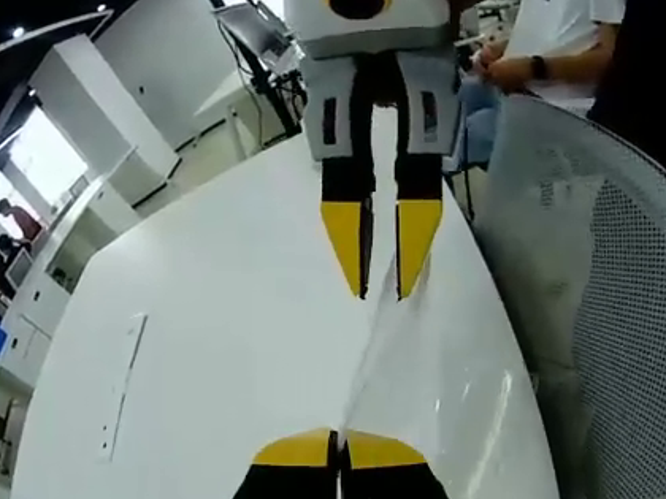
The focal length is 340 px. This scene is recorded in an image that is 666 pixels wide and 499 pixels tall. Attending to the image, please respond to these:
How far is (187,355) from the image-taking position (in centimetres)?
45.2

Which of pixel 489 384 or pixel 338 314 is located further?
pixel 338 314

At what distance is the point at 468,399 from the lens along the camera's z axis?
255 millimetres

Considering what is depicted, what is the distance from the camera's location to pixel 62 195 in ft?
14.705

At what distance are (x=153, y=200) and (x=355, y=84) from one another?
443.7 centimetres

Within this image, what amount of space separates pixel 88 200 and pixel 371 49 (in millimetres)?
3503

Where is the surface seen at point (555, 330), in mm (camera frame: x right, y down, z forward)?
(199, 68, 246)

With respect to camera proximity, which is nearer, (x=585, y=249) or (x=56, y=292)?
(x=585, y=249)

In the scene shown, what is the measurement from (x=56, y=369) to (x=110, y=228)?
2634 mm

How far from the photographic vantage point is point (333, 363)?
0.344 metres

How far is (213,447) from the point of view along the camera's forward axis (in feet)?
1.073

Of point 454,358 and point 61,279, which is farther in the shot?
point 61,279

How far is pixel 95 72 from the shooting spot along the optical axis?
3.270 m

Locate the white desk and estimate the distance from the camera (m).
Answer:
(211, 352), 0.435 m

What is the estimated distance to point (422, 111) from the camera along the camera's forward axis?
153 mm

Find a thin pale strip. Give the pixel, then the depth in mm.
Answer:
(121,384), 480 mm

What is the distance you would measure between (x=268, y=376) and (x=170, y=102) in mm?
5229

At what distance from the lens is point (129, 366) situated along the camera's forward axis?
0.503m

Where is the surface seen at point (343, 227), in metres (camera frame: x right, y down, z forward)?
(0.005, -0.011, 0.173)

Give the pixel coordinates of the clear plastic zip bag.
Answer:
[425, 376]
